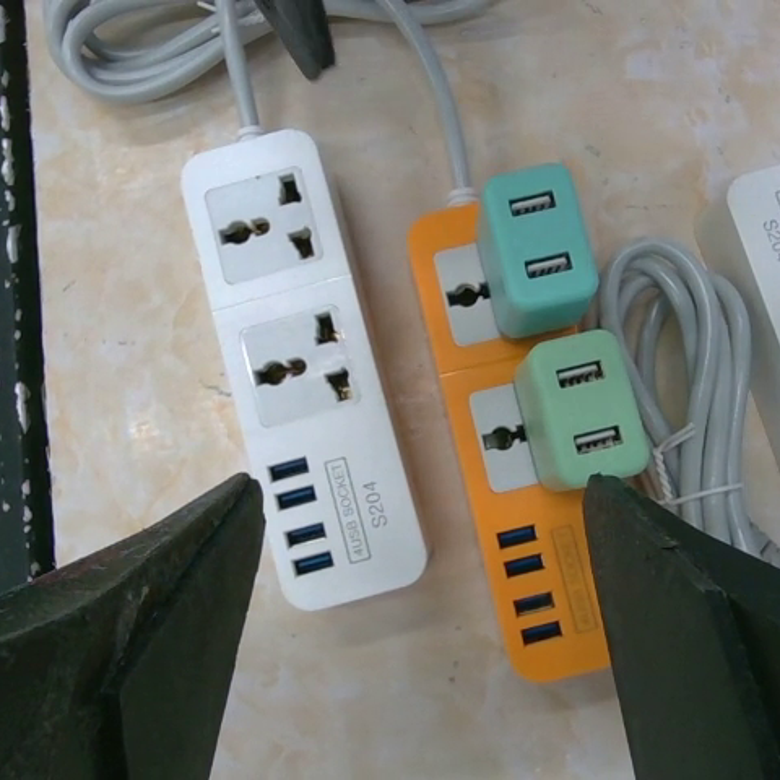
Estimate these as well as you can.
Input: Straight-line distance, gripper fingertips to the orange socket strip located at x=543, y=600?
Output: Roughly 9.5 cm
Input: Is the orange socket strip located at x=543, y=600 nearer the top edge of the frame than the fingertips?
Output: No
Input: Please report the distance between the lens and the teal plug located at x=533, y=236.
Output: Roughly 19.0 cm
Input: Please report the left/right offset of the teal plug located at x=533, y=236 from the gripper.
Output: Right by 2.8 cm
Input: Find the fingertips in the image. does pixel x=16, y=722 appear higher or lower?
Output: Lower
